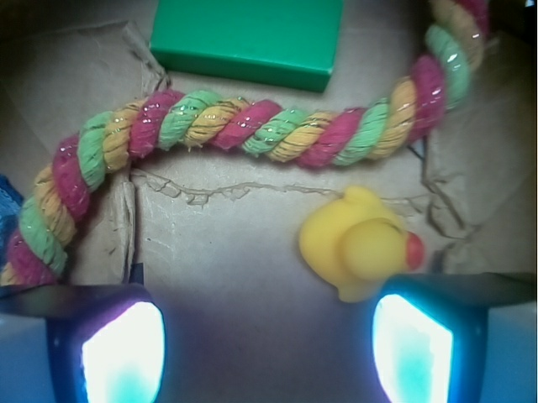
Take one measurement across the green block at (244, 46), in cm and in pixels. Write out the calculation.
Real span ≈ 6.1 cm
Edges: (150, 46), (336, 46)
Apparent span = 336 - 150 = 186 px
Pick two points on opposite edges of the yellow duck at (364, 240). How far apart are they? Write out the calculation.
Real span ≈ 3.0 cm
Edges: (324, 279), (393, 213)
Apparent span = sqrt((393 - 324)^2 + (279 - 213)^2) = 95 px
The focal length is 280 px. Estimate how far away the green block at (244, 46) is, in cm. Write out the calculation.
Depth = focal length * real span / apparent span = 280 * 6.1 / 186 = 9.2 cm
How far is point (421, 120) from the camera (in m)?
0.080
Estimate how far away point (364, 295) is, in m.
0.088
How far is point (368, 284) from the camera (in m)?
0.083
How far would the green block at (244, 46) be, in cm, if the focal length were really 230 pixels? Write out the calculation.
Depth = focal length * real span / apparent span = 230 * 6.1 / 186 = 7.5 cm
